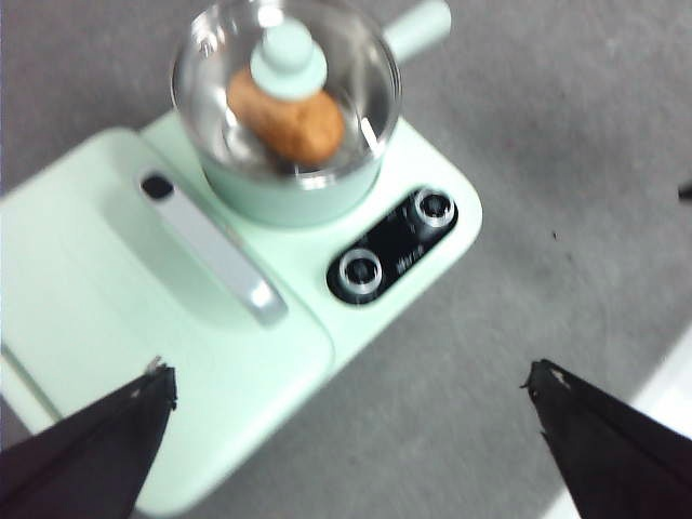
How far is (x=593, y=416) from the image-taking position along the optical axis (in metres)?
0.09

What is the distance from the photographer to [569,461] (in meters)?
0.10

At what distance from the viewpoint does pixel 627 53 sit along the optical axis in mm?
560

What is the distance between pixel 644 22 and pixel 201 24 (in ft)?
1.70

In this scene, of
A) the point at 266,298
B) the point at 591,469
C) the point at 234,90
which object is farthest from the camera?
the point at 234,90

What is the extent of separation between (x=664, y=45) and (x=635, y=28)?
0.04 metres

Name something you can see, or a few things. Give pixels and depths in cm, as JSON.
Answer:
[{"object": "orange-brown potato", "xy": [292, 121], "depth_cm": 33.7}, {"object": "lid", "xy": [216, 54], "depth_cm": 34.5}]

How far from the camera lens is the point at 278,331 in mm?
348

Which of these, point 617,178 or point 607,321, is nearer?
point 607,321

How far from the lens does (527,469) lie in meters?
0.42

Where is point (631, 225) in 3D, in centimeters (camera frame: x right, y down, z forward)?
(28.0, -3.5, 49.7)

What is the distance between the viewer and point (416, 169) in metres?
0.43

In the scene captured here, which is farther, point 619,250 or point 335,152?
point 619,250

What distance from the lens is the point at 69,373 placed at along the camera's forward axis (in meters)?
0.33

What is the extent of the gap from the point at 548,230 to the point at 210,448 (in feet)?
1.19

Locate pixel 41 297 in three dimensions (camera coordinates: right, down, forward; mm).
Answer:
(-215, 26, 340)

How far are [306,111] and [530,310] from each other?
27.8cm

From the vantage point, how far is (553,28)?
0.56 meters
